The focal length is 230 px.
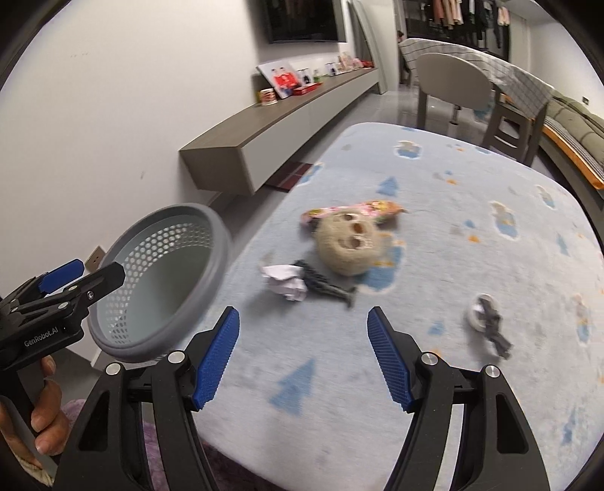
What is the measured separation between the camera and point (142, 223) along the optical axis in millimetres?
343

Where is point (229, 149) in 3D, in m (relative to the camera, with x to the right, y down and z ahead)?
(-0.239, -0.348, 0.664)

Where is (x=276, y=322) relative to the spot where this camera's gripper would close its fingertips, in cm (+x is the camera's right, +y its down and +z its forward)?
(-2.7, 2.6, 8.9)

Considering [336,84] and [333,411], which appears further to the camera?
[336,84]

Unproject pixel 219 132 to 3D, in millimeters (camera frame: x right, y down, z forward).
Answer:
(-337, -505, 790)

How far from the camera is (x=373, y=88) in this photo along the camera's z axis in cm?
232.7

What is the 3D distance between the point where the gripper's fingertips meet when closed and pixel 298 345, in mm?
85

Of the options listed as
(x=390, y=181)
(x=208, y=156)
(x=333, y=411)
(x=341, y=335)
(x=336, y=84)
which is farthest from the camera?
(x=336, y=84)

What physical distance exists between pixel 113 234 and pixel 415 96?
3573 mm

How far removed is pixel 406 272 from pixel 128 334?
16.84 inches

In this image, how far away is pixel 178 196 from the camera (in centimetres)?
82.4

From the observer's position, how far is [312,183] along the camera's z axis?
354 millimetres

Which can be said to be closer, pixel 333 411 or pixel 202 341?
pixel 202 341

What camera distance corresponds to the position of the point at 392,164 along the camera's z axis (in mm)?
368

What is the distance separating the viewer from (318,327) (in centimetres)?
21.0

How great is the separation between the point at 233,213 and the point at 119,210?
0.542 meters

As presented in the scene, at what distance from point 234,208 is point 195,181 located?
0.256 metres

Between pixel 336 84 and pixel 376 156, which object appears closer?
pixel 376 156

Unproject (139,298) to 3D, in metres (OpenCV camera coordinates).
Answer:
(-0.319, 0.079, 0.364)

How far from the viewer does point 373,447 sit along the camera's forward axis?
0.439ft

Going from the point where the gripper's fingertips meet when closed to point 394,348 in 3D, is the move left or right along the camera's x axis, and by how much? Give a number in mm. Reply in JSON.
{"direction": "right", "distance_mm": 34}

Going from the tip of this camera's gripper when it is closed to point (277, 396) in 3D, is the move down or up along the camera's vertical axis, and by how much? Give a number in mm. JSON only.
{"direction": "down", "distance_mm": 82}

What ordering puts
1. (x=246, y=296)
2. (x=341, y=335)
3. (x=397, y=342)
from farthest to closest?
(x=246, y=296)
(x=341, y=335)
(x=397, y=342)

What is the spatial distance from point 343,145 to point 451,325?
388mm

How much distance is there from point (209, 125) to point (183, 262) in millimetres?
739

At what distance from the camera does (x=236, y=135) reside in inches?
28.09

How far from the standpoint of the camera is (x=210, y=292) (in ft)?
0.778
